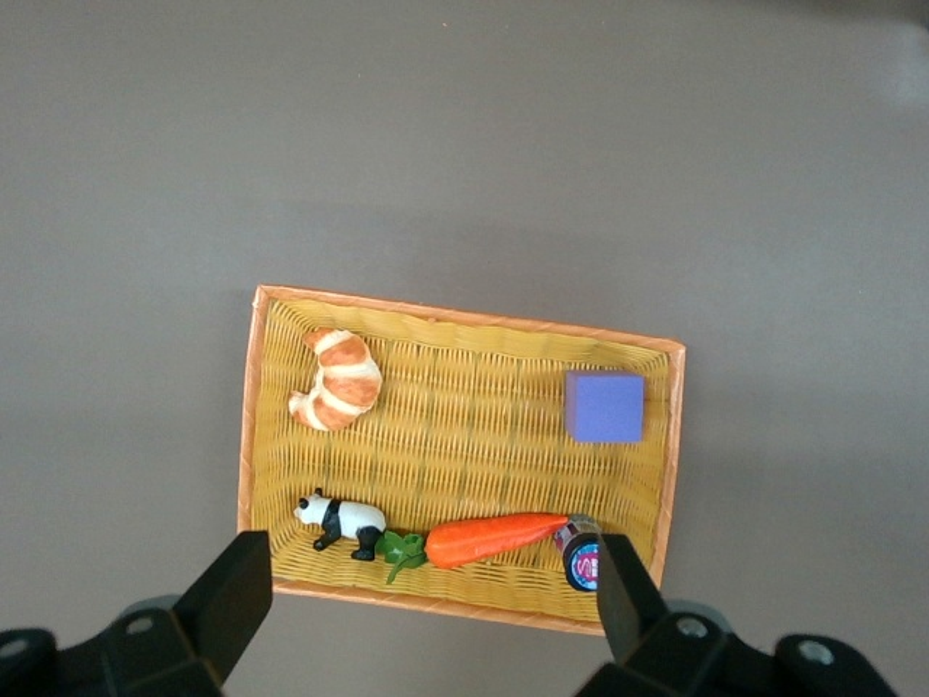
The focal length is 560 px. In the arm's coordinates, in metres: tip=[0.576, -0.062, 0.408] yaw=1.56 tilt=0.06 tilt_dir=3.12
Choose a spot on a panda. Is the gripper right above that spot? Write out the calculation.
Panda: pixel (343, 519)
Where the gripper would land: (459, 406)
Error right in the image ~ -0.115 m
Error up in the image ~ -0.105 m
Image right, in the arm's axes = (cos(yaw), sin(yaw)) = (cos(1.56), sin(1.56)) = (0.011, 1.000)
Image up, in the arm's axes = (-sin(yaw), cos(yaw)) = (-1.000, 0.011)
Move = error right * image right + error up * image up = -0.115 * (0.011, 1.000) + (-0.105) * (-1.000, 0.011) = (0.104, -0.116) m
Target = tip + move = (0.576, -0.062) + (0.104, -0.116) = (0.680, -0.178) m
Length of the move = sqrt(0.104**2 + (-0.116)**2) = 0.156 m
Lined up (within 0.02 m)? 0.156 >= 0.02, so no
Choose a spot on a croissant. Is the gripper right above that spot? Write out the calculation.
Croissant: pixel (346, 385)
Where the gripper would land: (459, 406)
Error right in the image ~ -0.103 m
Error up in the image ~ 0.027 m
Image right, in the arm's axes = (cos(yaw), sin(yaw)) = (cos(1.56), sin(1.56)) = (0.011, 1.000)
Image up, in the arm's axes = (-sin(yaw), cos(yaw)) = (-1.000, 0.011)
Move = error right * image right + error up * image up = -0.103 * (0.011, 1.000) + 0.027 * (-1.000, 0.011) = (-0.028, -0.103) m
Target = tip + move = (0.576, -0.062) + (-0.028, -0.103) = (0.548, -0.165) m
Length of the move = sqrt((-0.028)**2 + (-0.103)**2) = 0.107 m
Lined up (within 0.02 m)? 0.107 >= 0.02, so no
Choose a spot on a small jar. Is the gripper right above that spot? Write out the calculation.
Small jar: pixel (578, 537)
Where the gripper would land: (459, 406)
Error right in the image ~ 0.106 m
Error up in the image ~ -0.115 m
Image right, in the arm's axes = (cos(yaw), sin(yaw)) = (cos(1.56), sin(1.56)) = (0.011, 1.000)
Image up, in the arm's axes = (-sin(yaw), cos(yaw)) = (-1.000, 0.011)
Move = error right * image right + error up * image up = 0.106 * (0.011, 1.000) + (-0.115) * (-1.000, 0.011) = (0.116, 0.105) m
Target = tip + move = (0.576, -0.062) + (0.116, 0.105) = (0.692, 0.043) m
Length of the move = sqrt(0.116**2 + 0.105**2) = 0.156 m
Lined up (within 0.02 m)? 0.156 >= 0.02, so no
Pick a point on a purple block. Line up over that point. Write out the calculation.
Purple block: pixel (604, 400)
Where the gripper would land: (459, 406)
Error right in the image ~ 0.132 m
Error up in the image ~ 0.010 m
Image right, in the arm's axes = (cos(yaw), sin(yaw)) = (cos(1.56), sin(1.56)) = (0.011, 1.000)
Image up, in the arm's axes = (-sin(yaw), cos(yaw)) = (-1.000, 0.011)
Move = error right * image right + error up * image up = 0.132 * (0.011, 1.000) + 0.010 * (-1.000, 0.011) = (-0.009, 0.132) m
Target = tip + move = (0.576, -0.062) + (-0.009, 0.132) = (0.567, 0.070) m
Length of the move = sqrt((-0.009)**2 + 0.132**2) = 0.132 m
Lined up already (within 0.02 m)? 0.132 >= 0.02, so no
